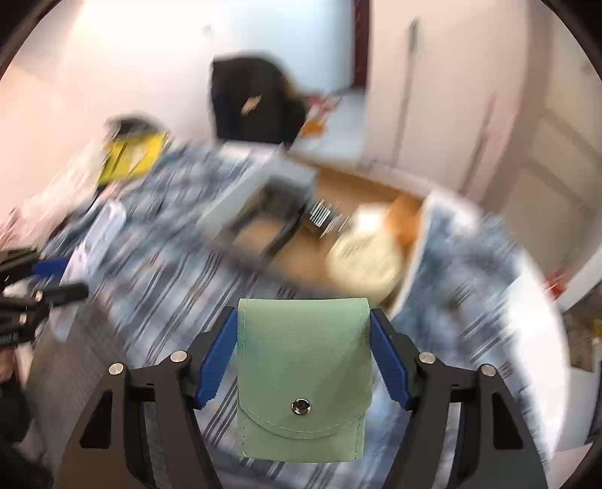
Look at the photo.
Say how far the spot at pixel (325, 132) is from the pale green snap pouch near (303, 376). Give it in centimeters. Tell me briefly. -> Looks like 237.6 cm.
Checking: how far is the spot at pixel (233, 230) from the box near (339, 188) (centimeters)? Tell me briefly. -> 16.2 cm
I need the actual distance from the spot at pixel (216, 84) to the round cream tin near (363, 258), not the on-screen one. Give it in centimeters. Tell me briefly. -> Straight line: 147.2 cm.
Looking at this photo, what's the depth of the box near (339, 188) (centimeters)? Answer in a sentence. -> The box near (339, 188) sits about 32.8 cm away.
Distance from camera: which is greater, the pale green snap pouch near (303, 376) or the round cream tin near (363, 258)? Tell me briefly. -> The round cream tin, I'd say.
